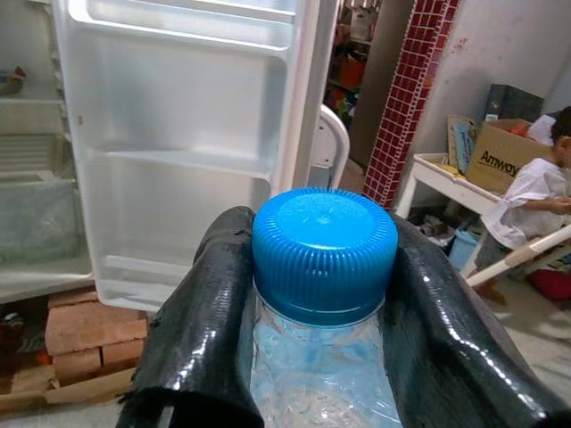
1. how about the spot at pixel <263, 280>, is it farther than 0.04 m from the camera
Yes
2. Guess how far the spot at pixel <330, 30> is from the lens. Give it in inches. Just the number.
22.3
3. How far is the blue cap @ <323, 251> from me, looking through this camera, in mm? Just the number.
66
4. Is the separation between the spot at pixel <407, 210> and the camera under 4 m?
Yes
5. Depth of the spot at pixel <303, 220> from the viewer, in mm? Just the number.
75
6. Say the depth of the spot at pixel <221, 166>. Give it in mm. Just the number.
619
